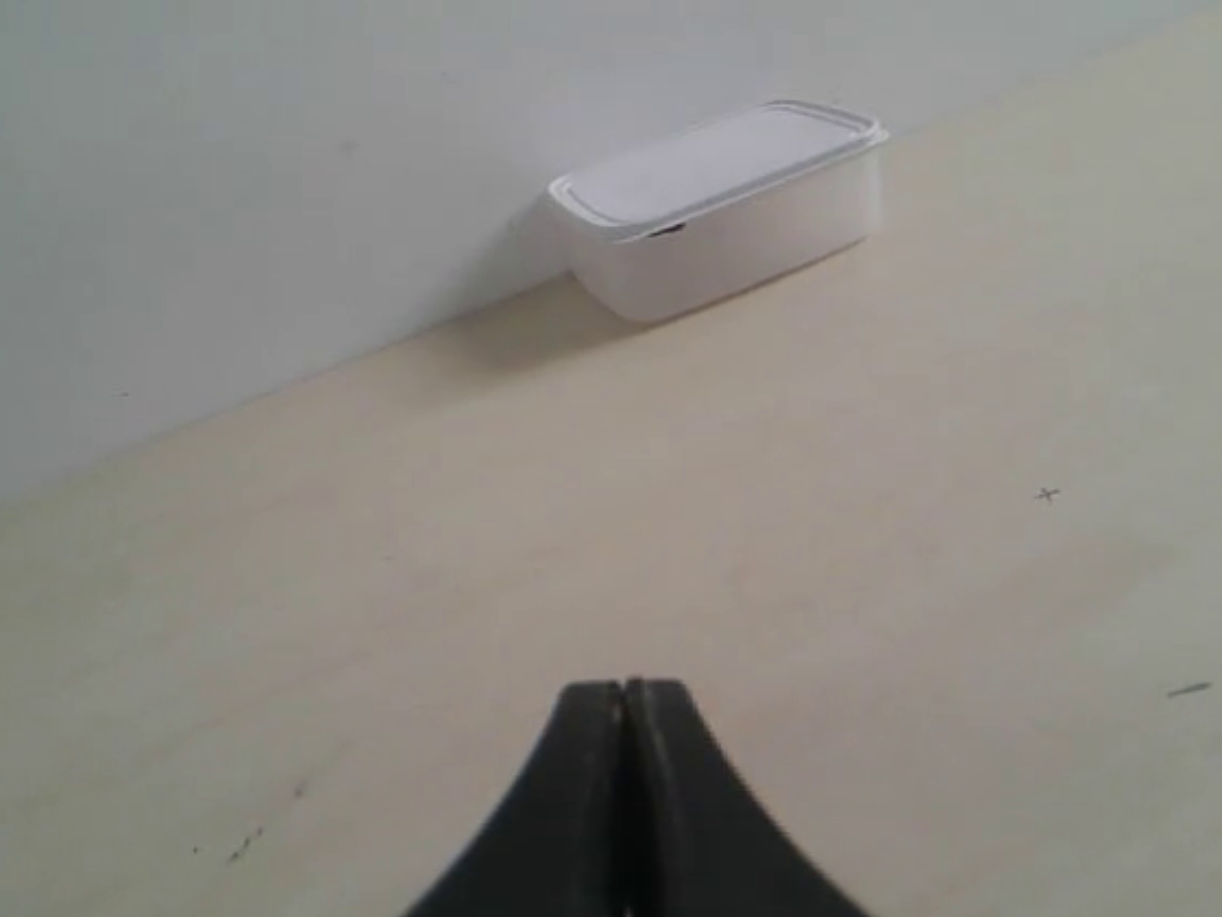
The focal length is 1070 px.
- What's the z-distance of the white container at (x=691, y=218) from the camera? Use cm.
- 58.5 centimeters
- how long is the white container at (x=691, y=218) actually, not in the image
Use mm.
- 188 millimeters
